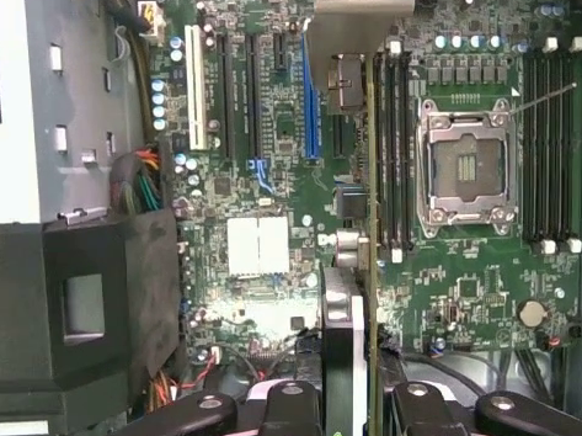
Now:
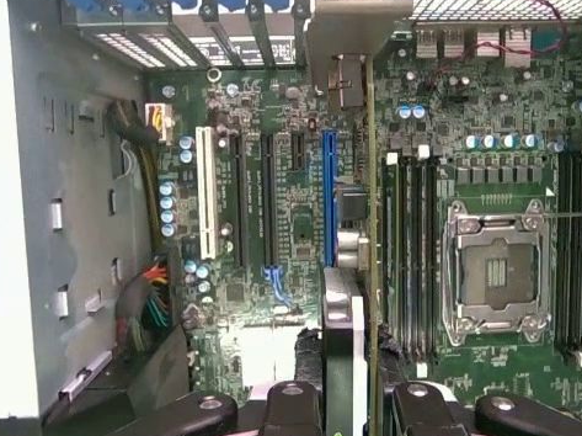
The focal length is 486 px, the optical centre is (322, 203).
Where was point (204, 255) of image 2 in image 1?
[193, 146]
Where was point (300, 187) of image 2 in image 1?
[283, 86]
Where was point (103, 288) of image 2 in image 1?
[99, 152]
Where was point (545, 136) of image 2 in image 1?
[510, 39]
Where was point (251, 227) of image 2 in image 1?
[237, 123]
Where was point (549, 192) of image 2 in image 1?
[514, 92]
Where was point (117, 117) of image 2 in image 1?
[112, 0]
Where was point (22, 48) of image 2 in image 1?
out of view
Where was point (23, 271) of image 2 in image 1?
[27, 90]
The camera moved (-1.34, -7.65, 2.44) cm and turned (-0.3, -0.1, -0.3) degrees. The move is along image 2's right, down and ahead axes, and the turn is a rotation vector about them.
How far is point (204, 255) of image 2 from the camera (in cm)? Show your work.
In image 1: (193, 146)
Lens distortion: small
Corrected for the turn = (193, 146) rotated by (0.3, 0.1, 0.3) degrees = (194, 143)
Parallax in y = 143 - 255 = -112 px
Pixels from centre = 143 - 203 = -60 px
Depth = (focal length * move down - pixels from centre * move ahead) / parallax = (486 * (-7.65) - (-60) * 2.44) / (-112) = (-3717.9 - (-146.4)) / (-112) = -3571.5 / (-112) = 31.9 cm
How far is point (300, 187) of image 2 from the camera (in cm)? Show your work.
In image 1: (283, 86)
Lens distortion: small
Corrected for the turn = (283, 86) rotated by (0.3, 0.1, 0.3) degrees = (284, 83)
Parallax in y = 83 - 187 = -104 px
Pixels from centre = 83 - 203 = -120 px
Depth = (focal length * move down - pixels from centre * move ahead) / parallax = (486 * (-7.65) - (-120) * 2.44) / (-104) = (-3717.9 - (-292.8)) / (-104) = -3425.1 / (-104) = 32.9 cm
